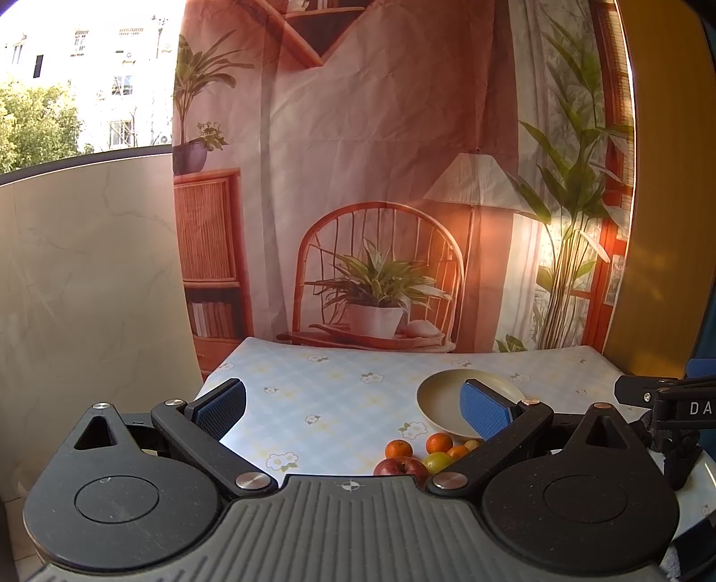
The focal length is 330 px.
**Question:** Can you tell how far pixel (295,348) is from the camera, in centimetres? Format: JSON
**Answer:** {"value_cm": 75.5}

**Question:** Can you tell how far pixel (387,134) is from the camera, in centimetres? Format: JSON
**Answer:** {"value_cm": 67.0}

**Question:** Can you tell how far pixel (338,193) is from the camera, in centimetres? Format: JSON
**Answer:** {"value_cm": 72.9}

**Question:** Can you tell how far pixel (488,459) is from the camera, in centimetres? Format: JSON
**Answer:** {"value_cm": 6.7}

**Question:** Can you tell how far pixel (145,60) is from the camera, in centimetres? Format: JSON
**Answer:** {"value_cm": 184.1}

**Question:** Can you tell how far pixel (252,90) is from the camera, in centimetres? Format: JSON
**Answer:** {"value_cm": 64.8}

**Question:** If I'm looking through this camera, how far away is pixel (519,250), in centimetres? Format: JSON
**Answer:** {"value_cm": 74.3}

